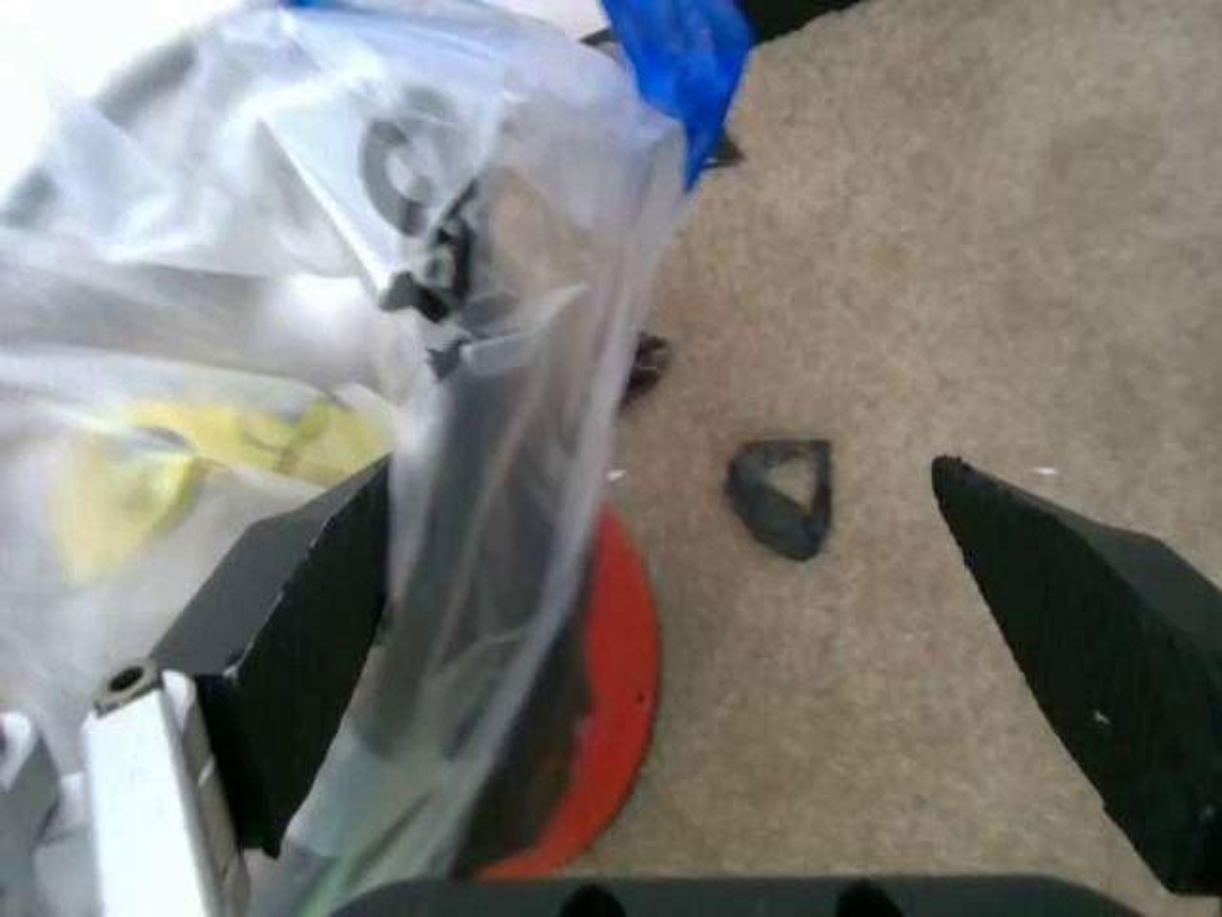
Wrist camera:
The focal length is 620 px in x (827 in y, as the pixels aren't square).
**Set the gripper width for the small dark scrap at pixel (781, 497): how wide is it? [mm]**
57 millimeters

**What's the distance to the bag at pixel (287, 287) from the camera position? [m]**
0.132 meters

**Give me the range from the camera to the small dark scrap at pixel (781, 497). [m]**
0.370 meters

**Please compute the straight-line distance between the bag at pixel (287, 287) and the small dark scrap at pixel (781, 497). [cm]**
29.7 centimeters

